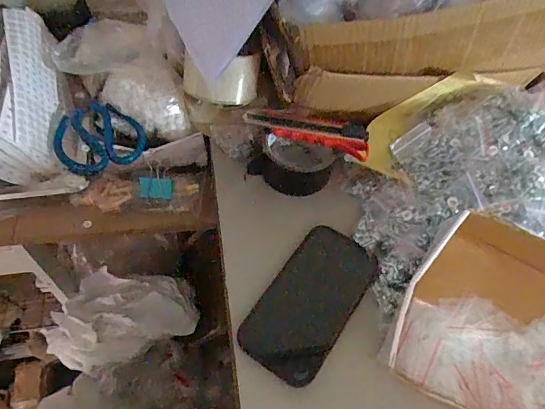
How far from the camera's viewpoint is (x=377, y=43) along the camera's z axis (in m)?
0.430

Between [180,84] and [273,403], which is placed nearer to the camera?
[273,403]

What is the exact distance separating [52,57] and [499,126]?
58.1 cm

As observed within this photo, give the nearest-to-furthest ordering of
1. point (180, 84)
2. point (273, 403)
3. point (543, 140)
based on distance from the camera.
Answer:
point (273, 403) < point (543, 140) < point (180, 84)

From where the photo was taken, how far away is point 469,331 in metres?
0.391

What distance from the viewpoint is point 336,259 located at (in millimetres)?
446

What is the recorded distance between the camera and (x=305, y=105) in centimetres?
50.7

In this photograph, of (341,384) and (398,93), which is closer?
(341,384)

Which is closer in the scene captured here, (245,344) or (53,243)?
(245,344)

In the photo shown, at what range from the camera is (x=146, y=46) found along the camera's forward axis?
1.924ft

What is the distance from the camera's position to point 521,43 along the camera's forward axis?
1.491 feet

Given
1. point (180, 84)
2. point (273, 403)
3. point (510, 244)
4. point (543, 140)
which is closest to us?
point (273, 403)

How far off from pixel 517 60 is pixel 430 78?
10.3 centimetres

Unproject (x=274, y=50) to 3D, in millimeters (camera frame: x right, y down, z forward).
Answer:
(3, -174, 470)

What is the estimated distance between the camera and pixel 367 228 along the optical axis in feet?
1.498

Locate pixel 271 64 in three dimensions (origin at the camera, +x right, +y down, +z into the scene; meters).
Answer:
(-0.001, -0.164, 0.487)

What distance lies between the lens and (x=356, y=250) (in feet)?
1.496

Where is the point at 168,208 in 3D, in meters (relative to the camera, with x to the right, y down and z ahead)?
(-0.140, 0.005, 0.561)

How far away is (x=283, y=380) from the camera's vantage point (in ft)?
1.237

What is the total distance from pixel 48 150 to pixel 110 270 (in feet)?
1.017

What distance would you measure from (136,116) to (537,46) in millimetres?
487

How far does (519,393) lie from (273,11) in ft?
1.409

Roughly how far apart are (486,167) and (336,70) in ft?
0.626
